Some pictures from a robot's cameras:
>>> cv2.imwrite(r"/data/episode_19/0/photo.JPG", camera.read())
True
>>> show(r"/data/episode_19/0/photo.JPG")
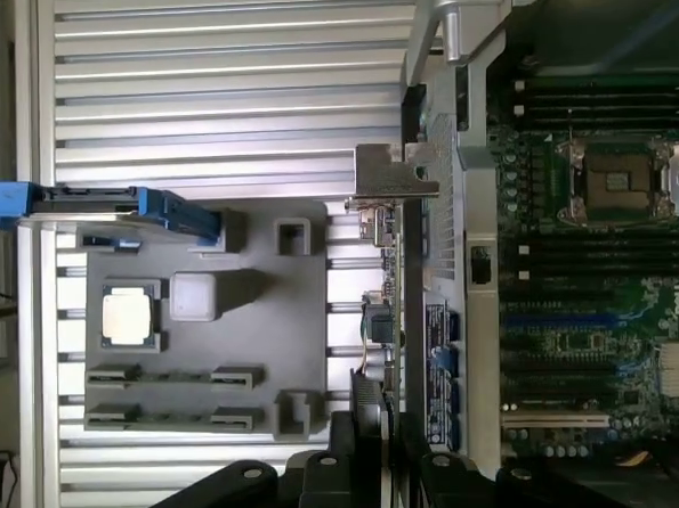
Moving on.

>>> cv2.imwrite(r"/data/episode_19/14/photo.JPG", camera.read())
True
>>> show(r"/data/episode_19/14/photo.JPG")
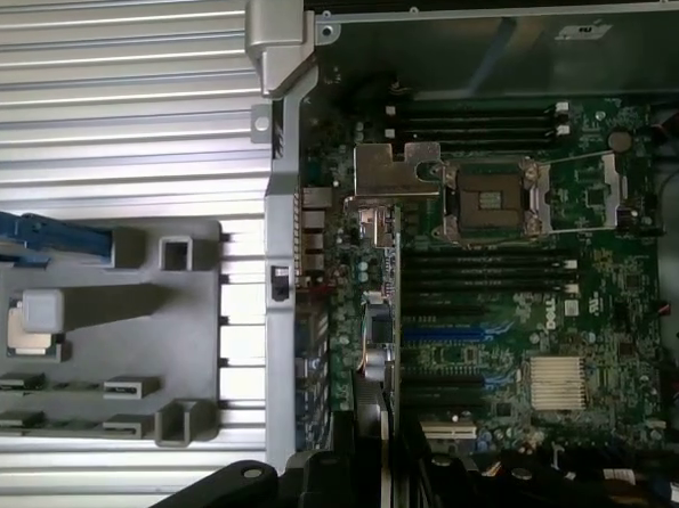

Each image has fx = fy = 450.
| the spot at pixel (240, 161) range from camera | 43 centimeters. |
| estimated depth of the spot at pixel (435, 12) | 26 centimeters. |
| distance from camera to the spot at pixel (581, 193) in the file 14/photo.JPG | 39 centimeters. |
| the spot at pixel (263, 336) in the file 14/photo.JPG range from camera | 42 centimeters. |
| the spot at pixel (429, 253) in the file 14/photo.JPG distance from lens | 39 centimeters. |
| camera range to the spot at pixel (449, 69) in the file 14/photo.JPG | 35 centimeters. |
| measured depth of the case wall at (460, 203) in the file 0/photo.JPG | 24 centimeters. |
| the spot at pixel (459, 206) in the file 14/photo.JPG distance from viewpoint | 39 centimeters. |
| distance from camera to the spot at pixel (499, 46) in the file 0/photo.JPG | 25 centimeters. |
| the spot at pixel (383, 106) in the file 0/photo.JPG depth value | 40 centimeters. |
